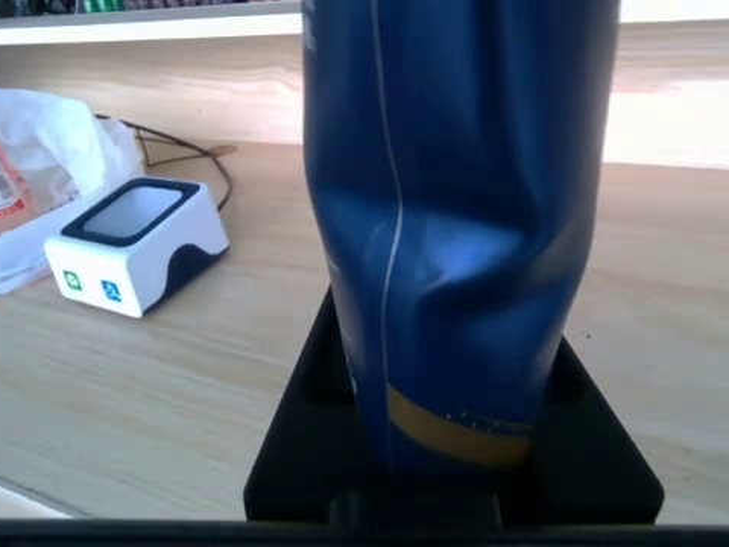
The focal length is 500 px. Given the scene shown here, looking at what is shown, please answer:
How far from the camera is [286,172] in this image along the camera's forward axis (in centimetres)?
60.2

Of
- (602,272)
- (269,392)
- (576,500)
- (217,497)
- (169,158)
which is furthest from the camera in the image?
(169,158)

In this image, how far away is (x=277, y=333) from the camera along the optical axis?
0.358 metres

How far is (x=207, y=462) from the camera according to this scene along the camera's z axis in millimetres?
279

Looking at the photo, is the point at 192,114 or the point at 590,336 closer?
the point at 590,336

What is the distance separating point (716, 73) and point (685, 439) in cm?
33.9

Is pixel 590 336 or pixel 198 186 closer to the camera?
pixel 590 336

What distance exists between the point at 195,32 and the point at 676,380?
532mm

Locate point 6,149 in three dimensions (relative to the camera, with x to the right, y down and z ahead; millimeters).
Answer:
(-400, -139, 567)

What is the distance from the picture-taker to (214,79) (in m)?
0.665

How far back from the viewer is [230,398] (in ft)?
1.033

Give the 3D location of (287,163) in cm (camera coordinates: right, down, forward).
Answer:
(-9.6, -13.8, 62.4)

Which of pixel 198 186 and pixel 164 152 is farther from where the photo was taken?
pixel 164 152

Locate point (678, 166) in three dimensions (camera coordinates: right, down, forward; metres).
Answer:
(0.312, -0.107, 0.473)

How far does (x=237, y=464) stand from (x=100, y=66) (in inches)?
27.34

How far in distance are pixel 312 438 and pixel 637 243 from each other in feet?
1.290

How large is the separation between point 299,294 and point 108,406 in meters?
0.151

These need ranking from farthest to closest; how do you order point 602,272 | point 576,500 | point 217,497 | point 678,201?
1. point 678,201
2. point 602,272
3. point 217,497
4. point 576,500

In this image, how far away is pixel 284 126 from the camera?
662 mm

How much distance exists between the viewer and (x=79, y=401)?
32.9cm

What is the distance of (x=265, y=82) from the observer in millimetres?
634

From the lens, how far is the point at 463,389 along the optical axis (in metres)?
0.060

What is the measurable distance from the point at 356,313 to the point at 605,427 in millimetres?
44
